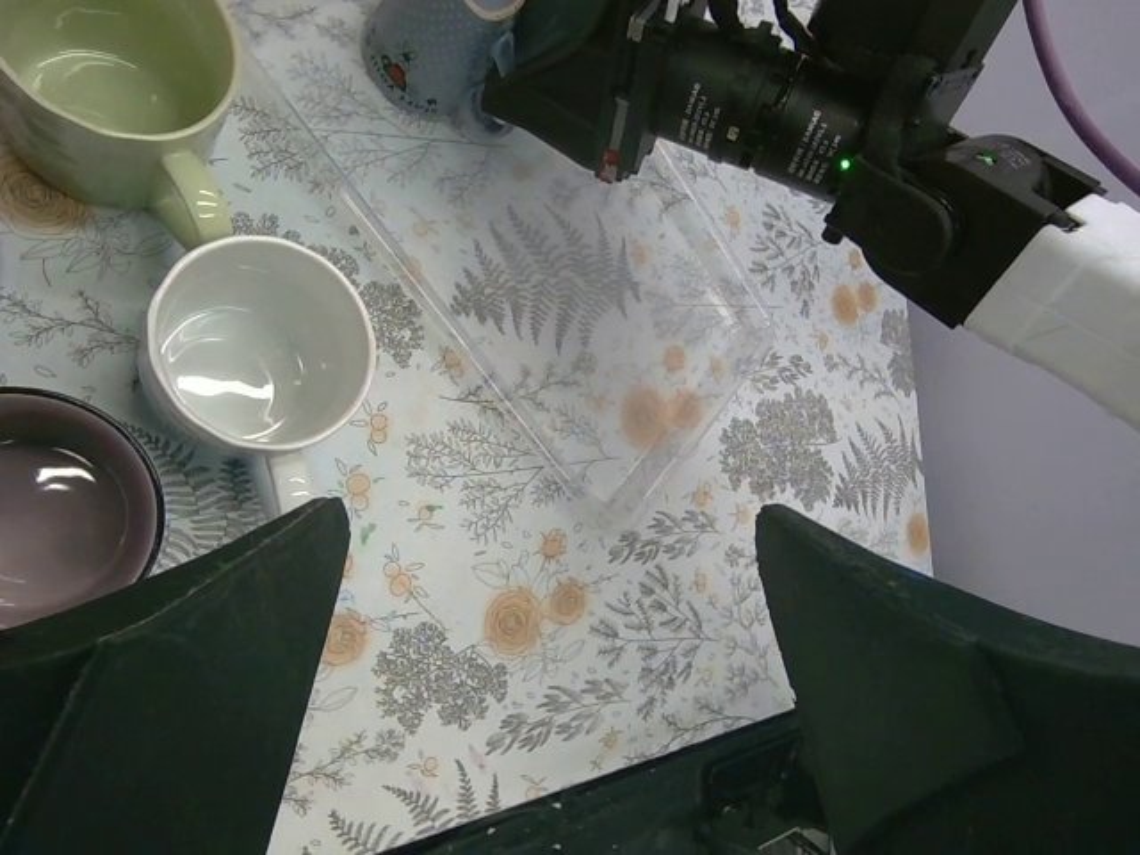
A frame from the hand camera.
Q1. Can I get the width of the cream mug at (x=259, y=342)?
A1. 8.6 cm.

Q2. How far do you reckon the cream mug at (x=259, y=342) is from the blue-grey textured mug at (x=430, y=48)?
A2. 18.8 cm.

